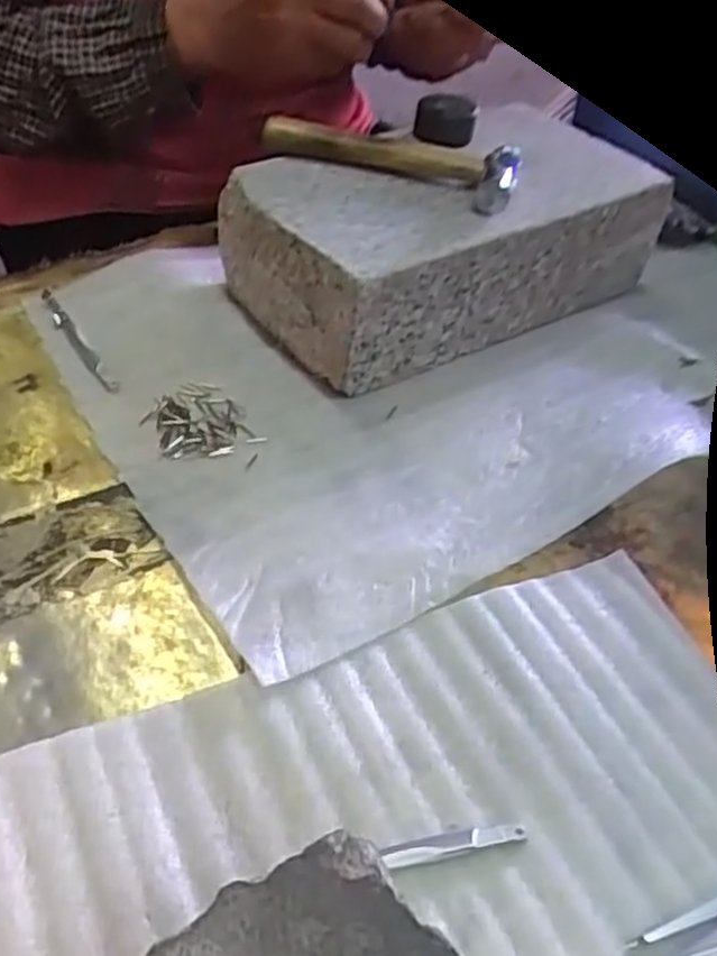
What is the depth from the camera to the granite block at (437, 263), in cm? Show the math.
Edge pixels: (228, 292), (671, 187)
Physical size across the line of sight ≈ 28.3 cm
Size in the image = √((671 - 228)² + (292 - 187)²) = 455 px
Focal length ≈ 810 px
Distance = focal length · physical size / size in the image = 810 · 28.3 / 455 = 50.4 cm
